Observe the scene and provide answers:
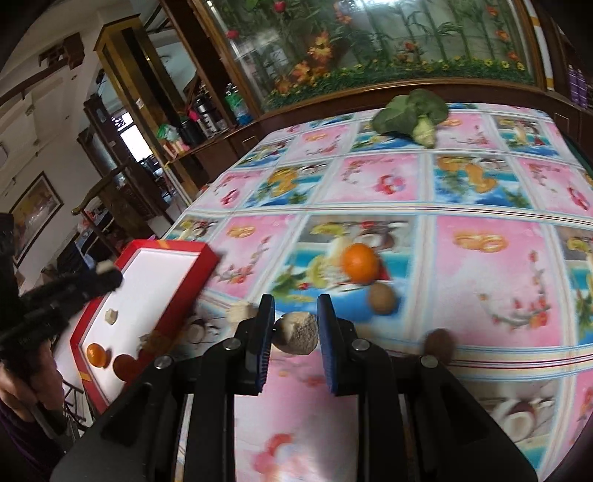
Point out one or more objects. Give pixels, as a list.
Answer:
- bench (500,281)

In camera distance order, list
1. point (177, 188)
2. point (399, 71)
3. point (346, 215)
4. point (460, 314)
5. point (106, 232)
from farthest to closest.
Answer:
point (106, 232) > point (177, 188) > point (399, 71) > point (346, 215) > point (460, 314)

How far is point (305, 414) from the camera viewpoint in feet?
0.394

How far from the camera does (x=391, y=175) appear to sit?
0.880 ft

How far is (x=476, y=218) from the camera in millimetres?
167

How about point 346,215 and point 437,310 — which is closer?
point 437,310

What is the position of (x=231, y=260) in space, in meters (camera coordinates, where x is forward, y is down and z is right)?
(0.274, 0.019, -0.077)

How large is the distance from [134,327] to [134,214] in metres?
1.048

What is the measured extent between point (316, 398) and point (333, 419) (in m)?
0.019

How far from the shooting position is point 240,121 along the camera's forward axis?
1349 millimetres

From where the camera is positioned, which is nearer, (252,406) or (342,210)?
(252,406)

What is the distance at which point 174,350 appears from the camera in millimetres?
202

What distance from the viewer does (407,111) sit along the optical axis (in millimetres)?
281

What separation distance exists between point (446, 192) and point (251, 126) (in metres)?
1.422

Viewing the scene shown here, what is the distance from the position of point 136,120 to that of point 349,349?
2.558m

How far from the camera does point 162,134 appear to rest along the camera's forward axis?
158.5 centimetres

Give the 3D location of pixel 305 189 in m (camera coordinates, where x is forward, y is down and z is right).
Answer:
(0.328, -0.081, 0.017)

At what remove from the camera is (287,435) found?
0.112 m
